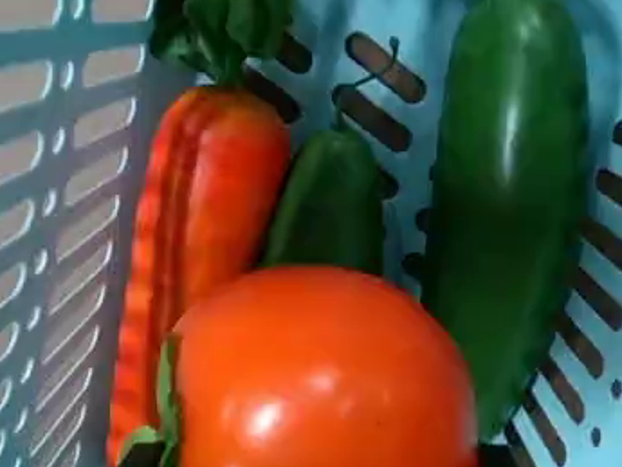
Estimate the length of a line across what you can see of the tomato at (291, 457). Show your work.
Real size ≈ 5.3 cm
Opposite edges: (181, 457), (476, 457)
Size in pixels = 476 - 181 = 295 px
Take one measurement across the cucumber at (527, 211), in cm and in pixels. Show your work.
Real size ≈ 4.8 cm
Opposite edges: (432, 201), (581, 218)
Size in pixels = √((581 - 432)² + (218 - 201)²) = 150 px
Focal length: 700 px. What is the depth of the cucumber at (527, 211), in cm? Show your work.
Distance from the camera = focal length · real size / size in pixels = 700 · 4.8 / 150 = 22.4 cm
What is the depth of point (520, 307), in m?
0.227
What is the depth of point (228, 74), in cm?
21.9
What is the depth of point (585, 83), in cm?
21.9
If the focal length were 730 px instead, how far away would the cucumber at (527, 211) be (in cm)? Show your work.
Distance from the camera = focal length · real size / size in pixels = 730 · 4.8 / 150 = 23.4 cm
